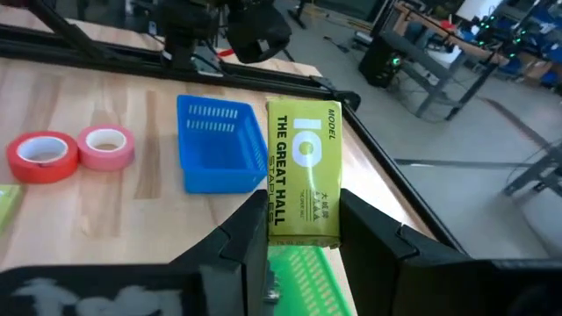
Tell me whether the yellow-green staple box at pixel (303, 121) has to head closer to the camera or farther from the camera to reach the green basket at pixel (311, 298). Farther
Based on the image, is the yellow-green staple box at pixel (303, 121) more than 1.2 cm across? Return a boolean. True
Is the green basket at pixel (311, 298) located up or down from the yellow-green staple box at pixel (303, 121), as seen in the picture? Down
